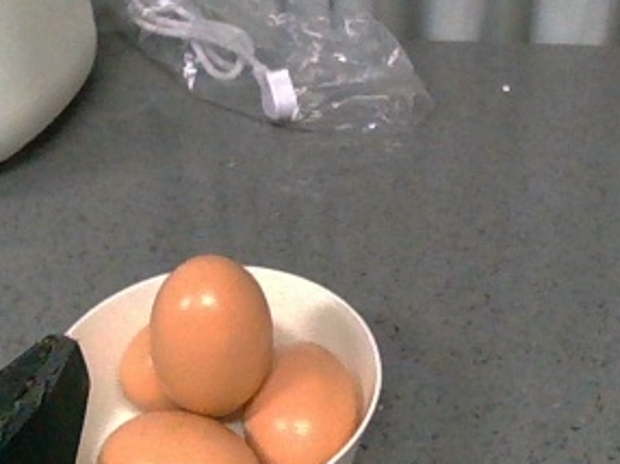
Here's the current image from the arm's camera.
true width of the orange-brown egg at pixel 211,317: 0.040 m
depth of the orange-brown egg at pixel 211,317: 0.286 m
